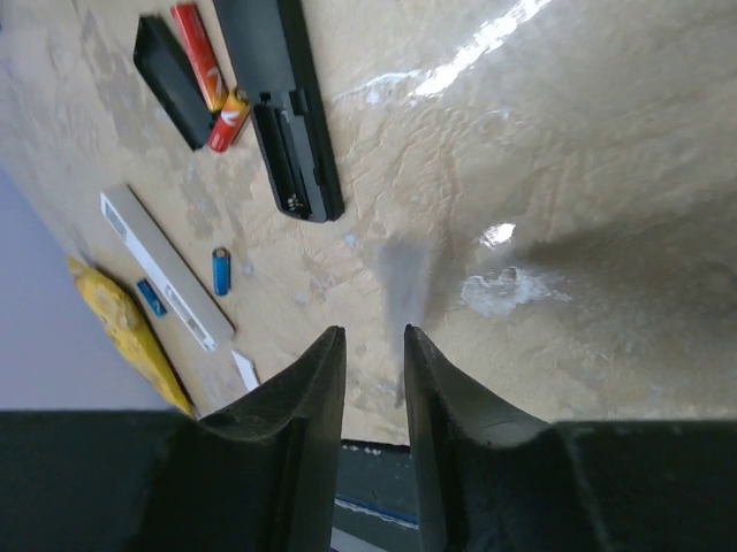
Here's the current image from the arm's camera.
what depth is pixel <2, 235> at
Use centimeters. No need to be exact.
Roughly 68 cm from the viewpoint.
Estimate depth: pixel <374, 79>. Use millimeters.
151 mm, roughly.
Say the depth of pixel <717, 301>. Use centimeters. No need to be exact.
That's 12 cm.
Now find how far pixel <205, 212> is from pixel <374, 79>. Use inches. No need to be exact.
It comes to 7 in.
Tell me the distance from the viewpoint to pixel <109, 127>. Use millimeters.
I'd say 322 mm.
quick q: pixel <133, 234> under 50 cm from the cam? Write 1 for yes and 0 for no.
1
